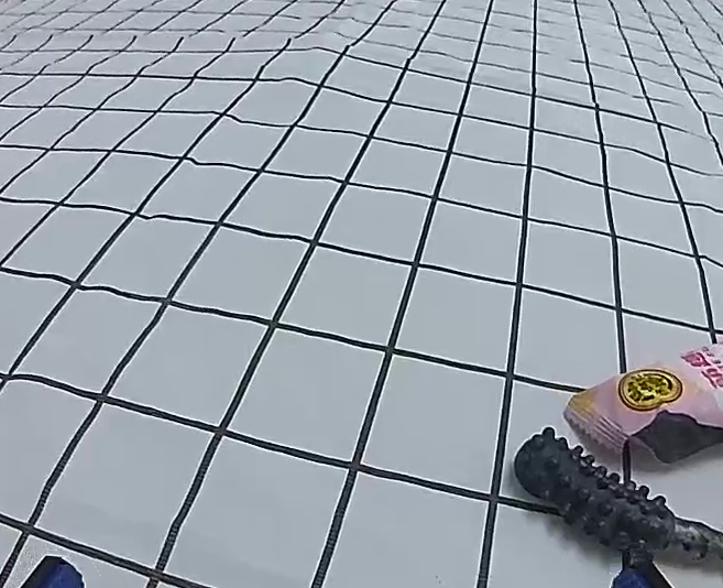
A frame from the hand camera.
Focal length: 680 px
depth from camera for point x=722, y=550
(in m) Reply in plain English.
The distance between the lens and point x=722, y=550 is 0.15 meters.
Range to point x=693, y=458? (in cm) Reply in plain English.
The depth of point x=693, y=458 is 19 centimeters.
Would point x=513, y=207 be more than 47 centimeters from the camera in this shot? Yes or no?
no
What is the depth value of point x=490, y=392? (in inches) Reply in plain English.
The distance from the camera to point x=490, y=392 is 8 inches.
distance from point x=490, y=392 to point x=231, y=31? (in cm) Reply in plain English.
In the real scene, point x=490, y=392 and point x=231, y=31 are separated by 35 centimeters, point to point.
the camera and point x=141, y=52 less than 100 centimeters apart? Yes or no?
yes
